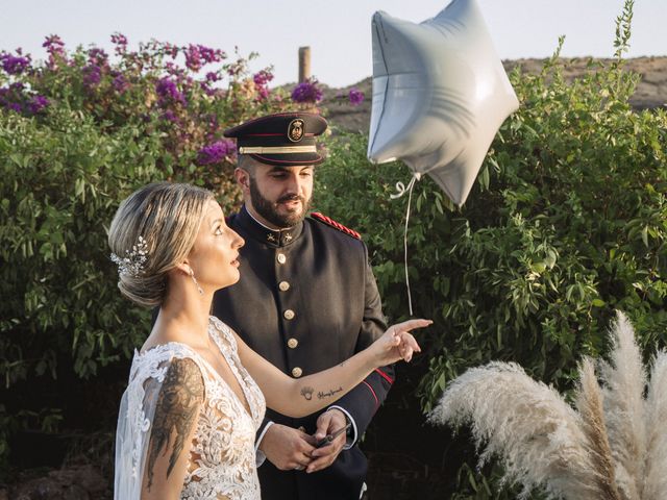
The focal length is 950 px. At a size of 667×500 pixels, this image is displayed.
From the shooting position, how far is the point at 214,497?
85.9 inches

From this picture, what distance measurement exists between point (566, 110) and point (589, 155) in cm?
29

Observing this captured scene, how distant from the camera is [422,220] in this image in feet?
13.3

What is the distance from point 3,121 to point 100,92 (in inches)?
52.8

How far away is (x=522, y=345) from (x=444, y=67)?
5.84 feet

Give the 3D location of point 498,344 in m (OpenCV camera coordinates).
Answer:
(0.66, 0.38, 3.79)

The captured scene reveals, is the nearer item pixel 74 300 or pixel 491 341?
pixel 491 341

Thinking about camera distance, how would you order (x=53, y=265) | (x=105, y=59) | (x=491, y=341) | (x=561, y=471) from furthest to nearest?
(x=105, y=59) > (x=53, y=265) > (x=491, y=341) > (x=561, y=471)

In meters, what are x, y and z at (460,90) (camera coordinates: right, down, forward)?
(0.31, -0.39, 2.34)

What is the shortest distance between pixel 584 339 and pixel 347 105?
12.1 metres

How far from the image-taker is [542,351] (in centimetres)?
369

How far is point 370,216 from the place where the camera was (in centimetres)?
420

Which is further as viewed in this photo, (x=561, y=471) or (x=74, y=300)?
(x=74, y=300)

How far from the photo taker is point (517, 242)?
3752 mm

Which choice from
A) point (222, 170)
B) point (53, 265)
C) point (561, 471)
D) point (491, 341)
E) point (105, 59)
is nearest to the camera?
point (561, 471)

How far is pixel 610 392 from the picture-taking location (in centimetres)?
167

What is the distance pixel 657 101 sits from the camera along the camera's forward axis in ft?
46.4

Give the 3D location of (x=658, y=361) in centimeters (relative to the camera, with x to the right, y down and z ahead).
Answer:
(58, 20, 169)

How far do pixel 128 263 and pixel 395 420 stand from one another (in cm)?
247

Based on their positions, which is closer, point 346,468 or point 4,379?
point 346,468

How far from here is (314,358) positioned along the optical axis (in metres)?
3.14

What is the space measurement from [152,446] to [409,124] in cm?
98

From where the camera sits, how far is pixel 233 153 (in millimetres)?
6133
